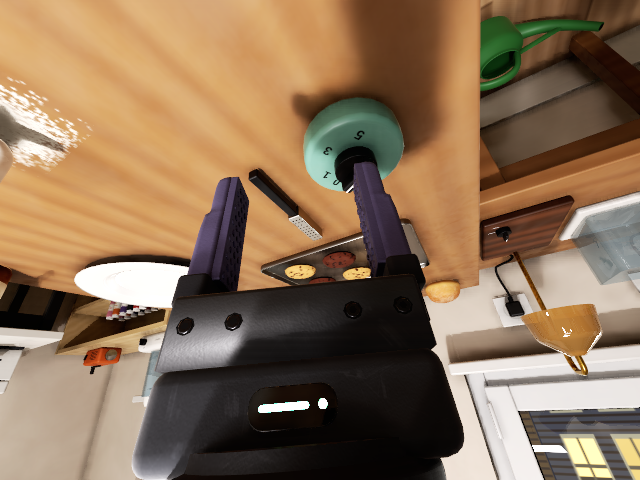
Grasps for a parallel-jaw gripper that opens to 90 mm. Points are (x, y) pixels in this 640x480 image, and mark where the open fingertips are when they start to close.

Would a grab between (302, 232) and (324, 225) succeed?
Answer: No

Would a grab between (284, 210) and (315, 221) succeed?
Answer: No

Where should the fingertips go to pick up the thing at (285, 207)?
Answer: [[278, 211], [304, 201]]

